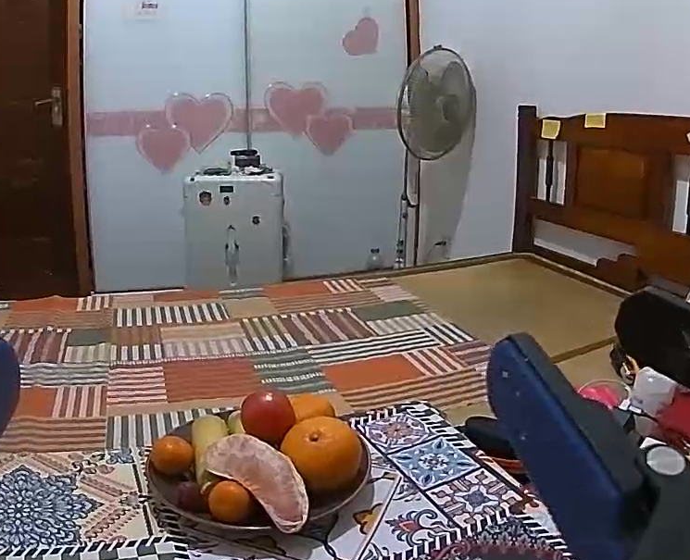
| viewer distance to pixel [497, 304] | 59.2 inches |
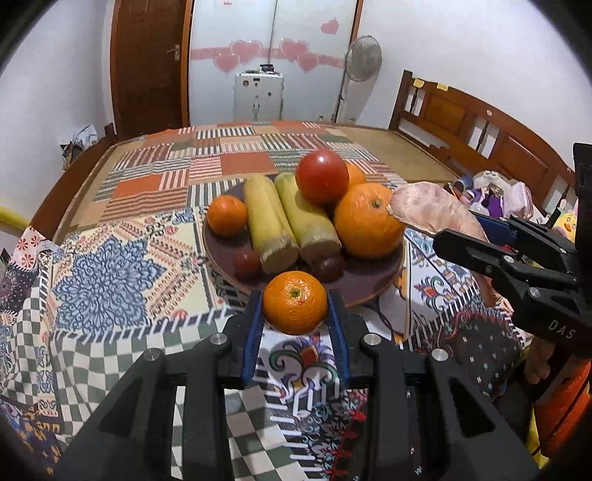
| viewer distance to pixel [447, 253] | 4.4 inches |
